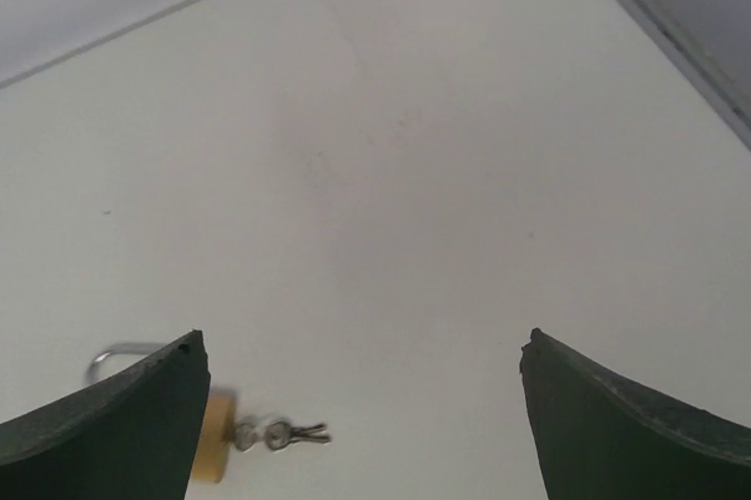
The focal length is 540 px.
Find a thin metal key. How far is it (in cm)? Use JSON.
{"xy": [281, 433], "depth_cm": 36.4}
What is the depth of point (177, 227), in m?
0.453
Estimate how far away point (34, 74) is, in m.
0.568
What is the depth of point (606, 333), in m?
0.357
